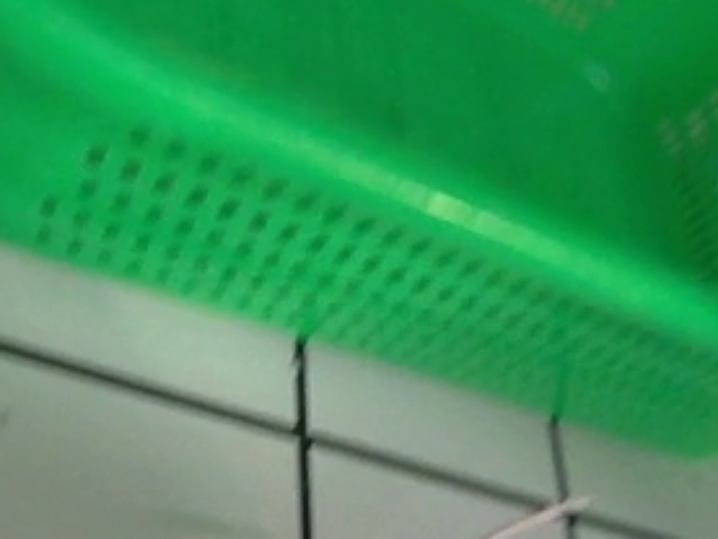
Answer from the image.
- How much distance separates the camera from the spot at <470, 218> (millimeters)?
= 185
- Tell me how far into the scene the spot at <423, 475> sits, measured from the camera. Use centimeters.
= 28.5
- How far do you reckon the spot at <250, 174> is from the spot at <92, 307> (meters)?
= 0.070
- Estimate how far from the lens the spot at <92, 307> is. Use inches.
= 9.6
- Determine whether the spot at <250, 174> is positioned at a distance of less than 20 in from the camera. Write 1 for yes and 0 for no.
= 1
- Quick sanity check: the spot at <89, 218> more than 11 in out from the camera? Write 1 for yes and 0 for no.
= 0
